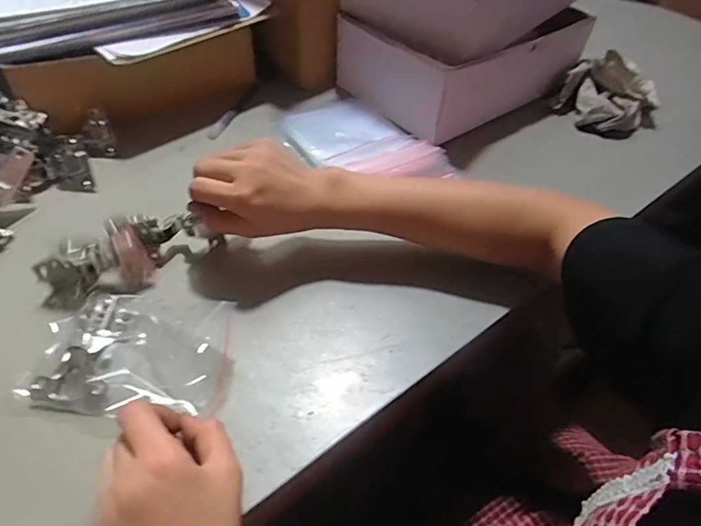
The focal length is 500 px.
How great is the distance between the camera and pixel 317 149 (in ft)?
2.03

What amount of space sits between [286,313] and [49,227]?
0.879 ft

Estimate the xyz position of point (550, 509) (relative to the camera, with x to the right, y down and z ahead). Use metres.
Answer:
(0.227, 0.279, 0.571)

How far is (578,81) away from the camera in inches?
27.32

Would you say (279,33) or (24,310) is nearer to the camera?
(24,310)

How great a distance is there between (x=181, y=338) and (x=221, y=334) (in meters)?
0.03

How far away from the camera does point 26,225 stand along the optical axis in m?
0.51

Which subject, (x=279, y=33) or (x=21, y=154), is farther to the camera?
(x=279, y=33)

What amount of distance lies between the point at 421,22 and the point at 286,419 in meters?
0.49

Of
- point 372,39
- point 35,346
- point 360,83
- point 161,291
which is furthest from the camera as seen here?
point 360,83

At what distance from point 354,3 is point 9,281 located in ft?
1.69

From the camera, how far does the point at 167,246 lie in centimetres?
48.4

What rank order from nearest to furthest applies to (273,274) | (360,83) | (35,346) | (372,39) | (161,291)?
1. (35,346)
2. (161,291)
3. (273,274)
4. (372,39)
5. (360,83)

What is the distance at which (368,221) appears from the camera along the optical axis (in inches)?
18.56

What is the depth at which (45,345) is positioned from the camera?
1.364ft

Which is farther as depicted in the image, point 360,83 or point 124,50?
point 360,83

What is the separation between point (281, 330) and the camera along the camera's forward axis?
17.55 inches

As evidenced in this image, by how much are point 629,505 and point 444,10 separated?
20.45 inches

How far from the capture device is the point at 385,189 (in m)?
0.46

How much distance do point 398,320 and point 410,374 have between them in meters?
0.05

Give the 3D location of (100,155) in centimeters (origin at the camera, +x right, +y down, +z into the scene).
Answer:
(-28.9, -12.4, 58.1)

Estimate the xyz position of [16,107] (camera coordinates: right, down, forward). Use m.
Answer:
(-0.364, -0.169, 0.549)

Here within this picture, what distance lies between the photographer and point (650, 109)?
69.2 cm
